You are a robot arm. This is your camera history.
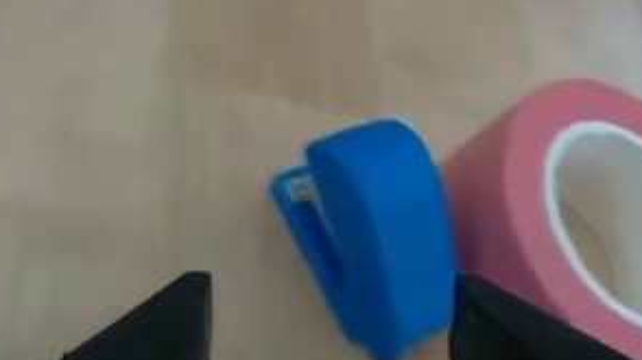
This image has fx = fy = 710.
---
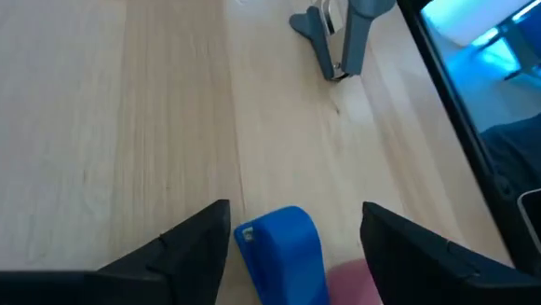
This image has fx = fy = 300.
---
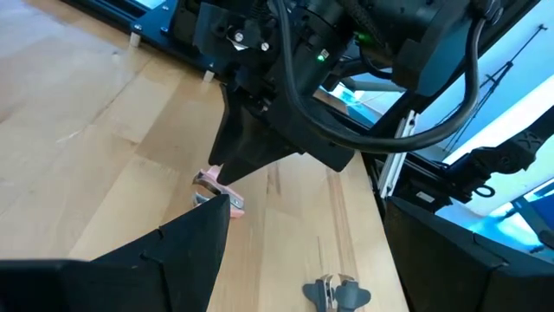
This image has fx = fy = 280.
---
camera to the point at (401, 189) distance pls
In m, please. About 0.565 metres
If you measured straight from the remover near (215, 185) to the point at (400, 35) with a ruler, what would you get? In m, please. About 0.191 metres
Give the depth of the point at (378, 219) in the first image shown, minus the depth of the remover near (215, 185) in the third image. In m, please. -0.152 metres
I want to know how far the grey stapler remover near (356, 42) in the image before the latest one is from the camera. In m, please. About 0.164 metres
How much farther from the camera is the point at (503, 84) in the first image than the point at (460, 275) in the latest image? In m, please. 0.110 metres
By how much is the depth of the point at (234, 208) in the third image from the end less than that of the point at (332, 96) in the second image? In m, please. 0.047 metres
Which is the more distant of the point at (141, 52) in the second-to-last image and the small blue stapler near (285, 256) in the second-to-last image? The point at (141, 52) in the second-to-last image
